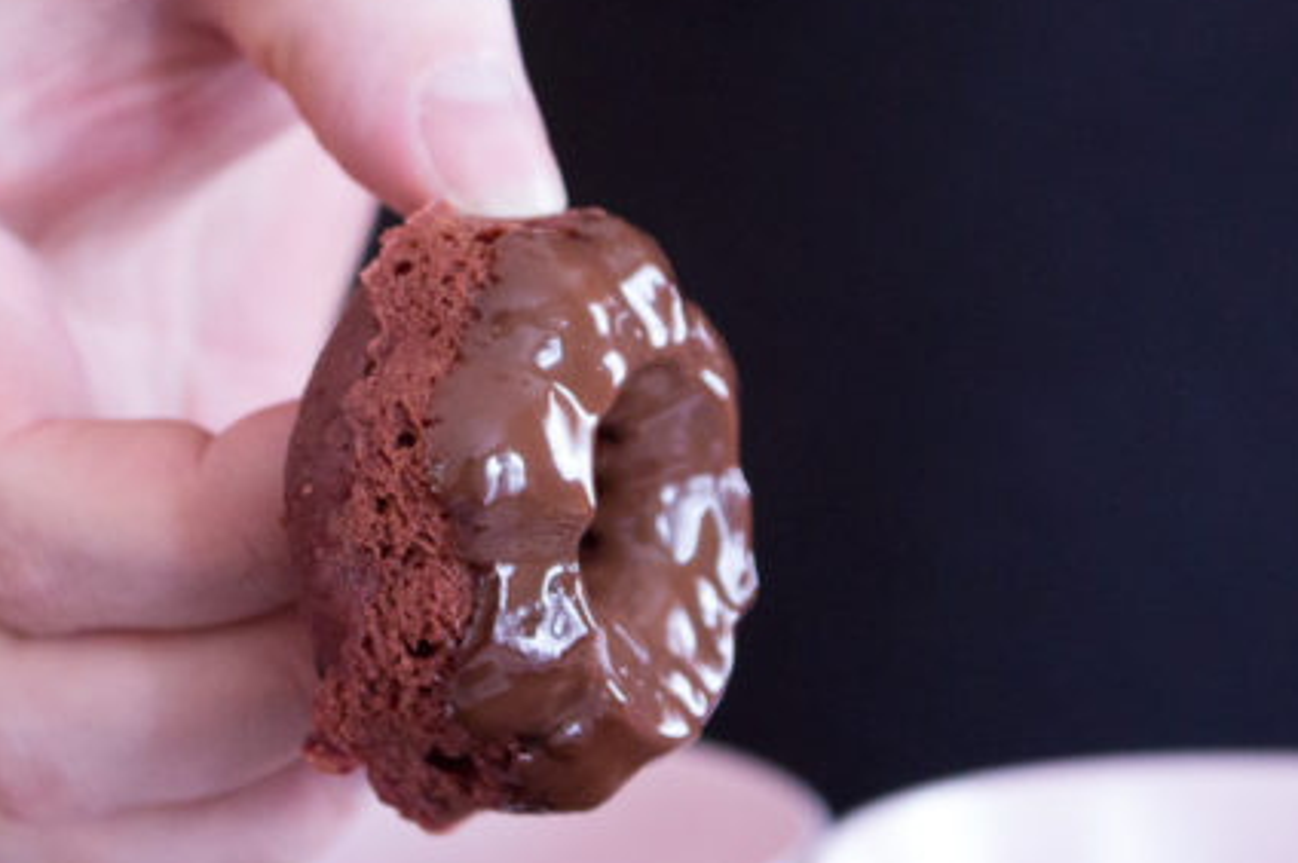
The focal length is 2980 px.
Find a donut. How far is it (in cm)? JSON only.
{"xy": [518, 515], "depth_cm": 24.7}
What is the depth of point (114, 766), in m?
0.295
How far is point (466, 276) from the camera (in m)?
0.255
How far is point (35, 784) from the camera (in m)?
0.297
